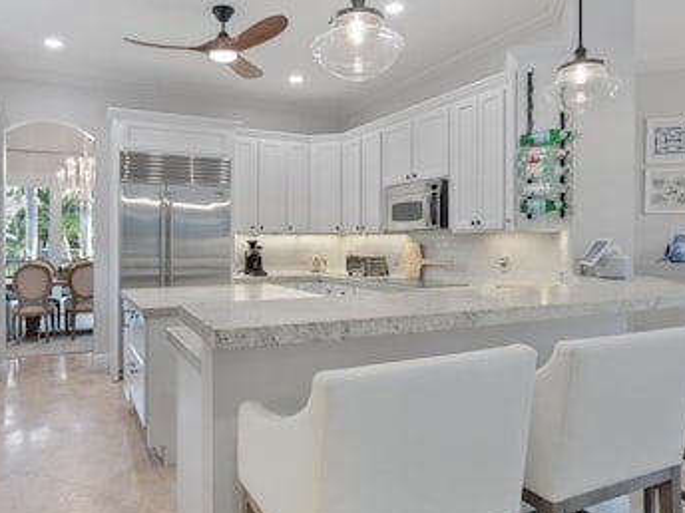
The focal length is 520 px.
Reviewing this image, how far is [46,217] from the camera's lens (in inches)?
300

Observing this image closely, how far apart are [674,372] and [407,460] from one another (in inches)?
33.9

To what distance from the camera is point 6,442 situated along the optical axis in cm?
312

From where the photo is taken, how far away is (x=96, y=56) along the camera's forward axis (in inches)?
181

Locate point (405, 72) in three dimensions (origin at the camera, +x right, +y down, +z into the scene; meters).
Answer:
(0.61, -1.85, 5.26)

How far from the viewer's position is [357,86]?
230 inches

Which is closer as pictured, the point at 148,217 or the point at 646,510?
the point at 646,510

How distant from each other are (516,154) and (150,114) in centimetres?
325

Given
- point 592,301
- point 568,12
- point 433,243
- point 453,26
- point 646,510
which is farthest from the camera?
point 433,243

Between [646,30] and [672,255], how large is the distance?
1.84m

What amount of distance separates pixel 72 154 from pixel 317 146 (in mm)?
4091

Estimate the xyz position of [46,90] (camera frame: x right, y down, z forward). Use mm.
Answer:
(-3006, -1684, 5084)

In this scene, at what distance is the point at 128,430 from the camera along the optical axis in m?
3.39

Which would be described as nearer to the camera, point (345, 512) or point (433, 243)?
point (345, 512)

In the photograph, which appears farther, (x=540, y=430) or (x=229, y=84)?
(x=229, y=84)

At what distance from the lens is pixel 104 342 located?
5277 millimetres

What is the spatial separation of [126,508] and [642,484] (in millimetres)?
2156

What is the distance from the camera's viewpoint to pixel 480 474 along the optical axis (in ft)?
3.88

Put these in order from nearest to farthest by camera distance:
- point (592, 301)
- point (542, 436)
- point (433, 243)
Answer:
point (542, 436) < point (592, 301) < point (433, 243)

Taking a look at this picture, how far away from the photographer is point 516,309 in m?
1.54

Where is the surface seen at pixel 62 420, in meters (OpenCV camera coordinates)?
(-1.97, 1.15, 3.55)

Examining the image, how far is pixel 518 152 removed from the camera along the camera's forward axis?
373 cm

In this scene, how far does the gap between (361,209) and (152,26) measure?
2.69m
